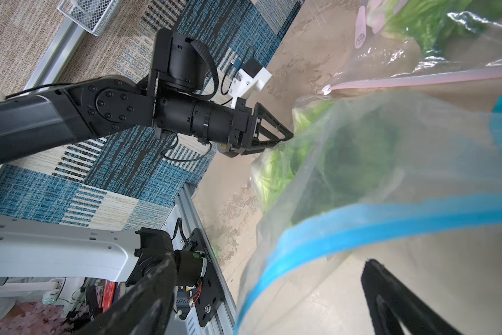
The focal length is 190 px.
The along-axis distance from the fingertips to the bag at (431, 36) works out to 20.1 cm.
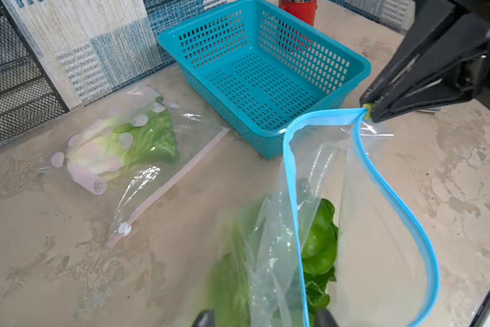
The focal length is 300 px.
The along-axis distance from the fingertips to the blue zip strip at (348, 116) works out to 13.1 cm.
